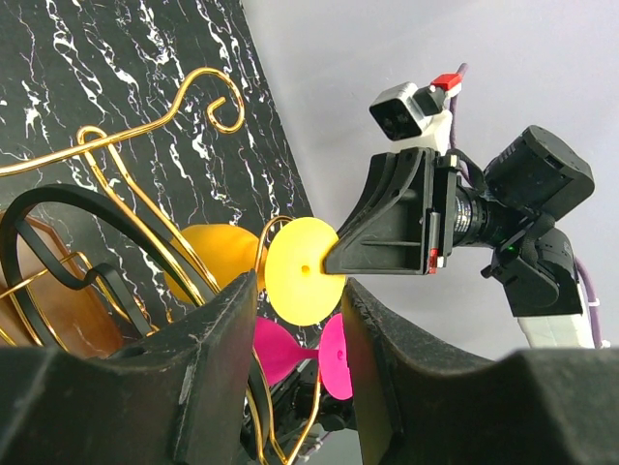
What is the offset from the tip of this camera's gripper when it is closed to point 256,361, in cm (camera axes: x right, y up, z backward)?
(-2.6, -5.9, -8.3)

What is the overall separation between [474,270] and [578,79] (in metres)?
0.352

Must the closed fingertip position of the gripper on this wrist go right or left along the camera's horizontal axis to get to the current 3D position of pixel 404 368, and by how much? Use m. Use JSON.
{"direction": "right", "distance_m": 0.019}

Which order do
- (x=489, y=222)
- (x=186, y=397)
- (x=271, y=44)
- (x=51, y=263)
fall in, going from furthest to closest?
(x=271, y=44), (x=489, y=222), (x=51, y=263), (x=186, y=397)

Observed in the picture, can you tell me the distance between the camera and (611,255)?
1.935 feet

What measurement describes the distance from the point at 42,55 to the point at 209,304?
47.5cm

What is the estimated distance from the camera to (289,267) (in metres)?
0.257

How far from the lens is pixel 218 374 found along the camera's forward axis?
85 millimetres

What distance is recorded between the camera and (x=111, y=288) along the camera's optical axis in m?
0.254

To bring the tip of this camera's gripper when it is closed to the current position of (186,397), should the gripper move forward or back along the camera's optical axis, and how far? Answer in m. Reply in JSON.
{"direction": "back", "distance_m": 0.086}

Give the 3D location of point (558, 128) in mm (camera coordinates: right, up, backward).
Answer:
(391, 163, -571)

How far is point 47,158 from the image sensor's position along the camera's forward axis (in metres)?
0.181

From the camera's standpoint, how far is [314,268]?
269 mm

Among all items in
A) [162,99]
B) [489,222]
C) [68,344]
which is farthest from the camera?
[162,99]

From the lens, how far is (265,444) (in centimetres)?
26.7

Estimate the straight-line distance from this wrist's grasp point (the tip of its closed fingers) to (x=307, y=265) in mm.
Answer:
118

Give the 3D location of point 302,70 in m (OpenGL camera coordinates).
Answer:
(-0.001, 0.330, -0.758)

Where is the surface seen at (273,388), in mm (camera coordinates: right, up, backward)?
(-49, -259, -636)

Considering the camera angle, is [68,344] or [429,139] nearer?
[429,139]

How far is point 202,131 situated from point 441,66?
1.339 feet

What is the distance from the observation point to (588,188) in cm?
30.1

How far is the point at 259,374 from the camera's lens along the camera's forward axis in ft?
0.770

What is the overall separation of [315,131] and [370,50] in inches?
7.35

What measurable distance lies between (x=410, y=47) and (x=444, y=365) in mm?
687

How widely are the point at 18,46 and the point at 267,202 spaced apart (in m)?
0.413

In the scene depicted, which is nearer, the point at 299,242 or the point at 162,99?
the point at 299,242

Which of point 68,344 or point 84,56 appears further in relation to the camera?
point 84,56
